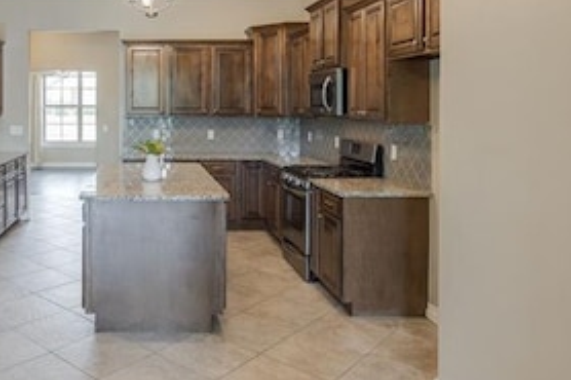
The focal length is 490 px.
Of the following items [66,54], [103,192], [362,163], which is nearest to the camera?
[103,192]

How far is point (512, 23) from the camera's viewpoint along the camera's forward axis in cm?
228

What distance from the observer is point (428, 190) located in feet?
13.3

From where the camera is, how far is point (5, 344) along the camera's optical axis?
9.68 ft

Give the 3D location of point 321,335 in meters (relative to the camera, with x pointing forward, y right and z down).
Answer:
(3.65, 0.16, 0.93)

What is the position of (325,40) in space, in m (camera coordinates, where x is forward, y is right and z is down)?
(4.75, 0.32, -1.44)

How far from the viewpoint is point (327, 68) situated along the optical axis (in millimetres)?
4759

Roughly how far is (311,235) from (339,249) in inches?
22.1

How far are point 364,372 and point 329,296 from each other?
1.14 m

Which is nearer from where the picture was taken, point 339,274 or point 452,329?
point 452,329

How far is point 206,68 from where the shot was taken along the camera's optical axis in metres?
6.02

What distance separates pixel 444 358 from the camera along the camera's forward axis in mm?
2956

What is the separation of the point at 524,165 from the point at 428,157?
1.76 m

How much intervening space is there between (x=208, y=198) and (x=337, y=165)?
7.48ft

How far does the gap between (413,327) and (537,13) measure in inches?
95.6

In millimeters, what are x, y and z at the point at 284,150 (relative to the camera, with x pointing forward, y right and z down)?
(6527, -97, -538)

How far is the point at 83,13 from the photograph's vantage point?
571 centimetres

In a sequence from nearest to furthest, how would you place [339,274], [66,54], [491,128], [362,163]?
[491,128]
[339,274]
[362,163]
[66,54]

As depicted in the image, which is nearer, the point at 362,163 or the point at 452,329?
the point at 452,329

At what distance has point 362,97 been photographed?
167 inches

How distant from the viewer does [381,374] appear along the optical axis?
3236mm

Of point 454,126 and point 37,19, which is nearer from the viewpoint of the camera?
point 454,126

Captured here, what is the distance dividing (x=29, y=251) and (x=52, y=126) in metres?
6.80
